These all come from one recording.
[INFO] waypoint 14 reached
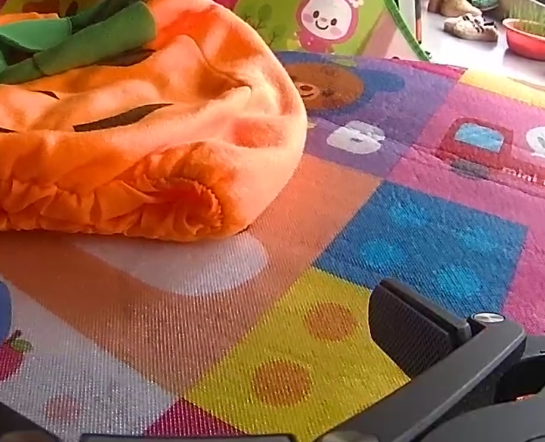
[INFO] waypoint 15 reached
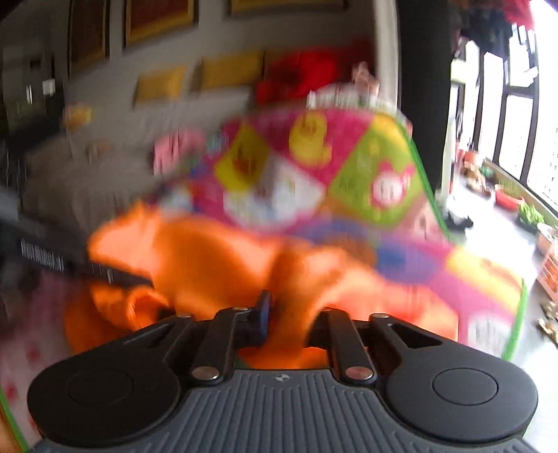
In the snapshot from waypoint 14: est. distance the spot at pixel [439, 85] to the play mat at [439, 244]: 24.4 cm
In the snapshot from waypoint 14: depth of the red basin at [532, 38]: 228.6 cm
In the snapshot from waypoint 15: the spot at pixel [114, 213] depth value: 92.9 cm
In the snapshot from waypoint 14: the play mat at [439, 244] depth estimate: 29.3 cm
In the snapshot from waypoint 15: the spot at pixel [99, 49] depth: 133.7 cm
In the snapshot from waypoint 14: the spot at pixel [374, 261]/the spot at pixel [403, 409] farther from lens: The spot at pixel [374, 261]
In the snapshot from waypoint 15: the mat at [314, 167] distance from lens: 61.7 cm
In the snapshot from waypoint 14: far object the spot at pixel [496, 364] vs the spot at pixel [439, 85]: The spot at pixel [439, 85]
